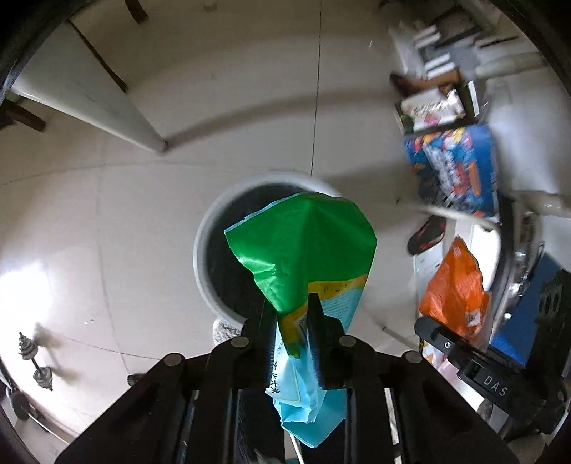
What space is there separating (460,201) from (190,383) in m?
0.748

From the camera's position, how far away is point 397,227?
684mm

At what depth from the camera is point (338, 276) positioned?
4.85 inches

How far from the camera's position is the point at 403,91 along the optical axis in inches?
22.73

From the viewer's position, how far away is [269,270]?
10.7 centimetres

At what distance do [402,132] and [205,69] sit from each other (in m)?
0.671

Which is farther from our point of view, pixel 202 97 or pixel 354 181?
pixel 354 181

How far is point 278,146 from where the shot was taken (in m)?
0.545

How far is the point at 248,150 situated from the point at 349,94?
37.6cm

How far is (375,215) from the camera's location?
65.3cm

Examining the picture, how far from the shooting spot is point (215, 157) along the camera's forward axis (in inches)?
20.23

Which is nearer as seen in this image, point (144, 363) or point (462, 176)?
point (462, 176)

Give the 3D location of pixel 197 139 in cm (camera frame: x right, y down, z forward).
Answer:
(-23.5, -27.6, 49.1)

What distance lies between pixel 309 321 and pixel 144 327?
0.684m

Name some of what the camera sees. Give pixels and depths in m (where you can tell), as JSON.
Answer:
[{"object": "orange bag", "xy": [453, 286]}, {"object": "round white trash bin", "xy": [207, 228], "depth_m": 0.290}, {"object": "white table leg", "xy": [107, 107]}]

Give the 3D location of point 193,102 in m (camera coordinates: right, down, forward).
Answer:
(-0.256, -0.387, 0.465)

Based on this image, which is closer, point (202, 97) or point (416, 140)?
point (202, 97)

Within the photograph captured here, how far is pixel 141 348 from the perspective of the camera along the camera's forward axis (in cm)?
55.8
